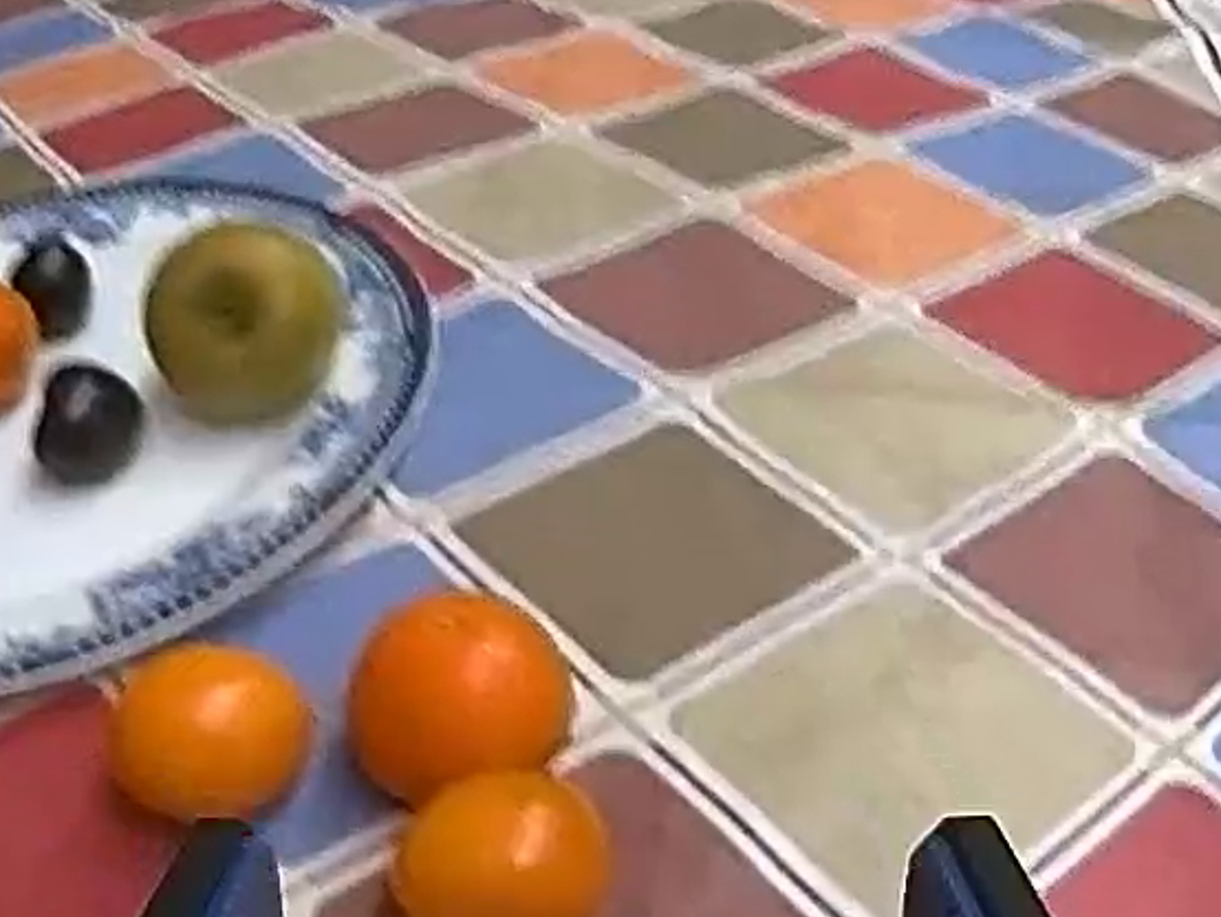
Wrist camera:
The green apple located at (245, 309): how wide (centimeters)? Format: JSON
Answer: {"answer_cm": 4.8}
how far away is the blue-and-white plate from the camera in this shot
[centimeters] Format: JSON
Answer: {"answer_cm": 28.3}
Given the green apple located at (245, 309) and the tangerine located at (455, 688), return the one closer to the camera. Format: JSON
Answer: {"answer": "tangerine"}
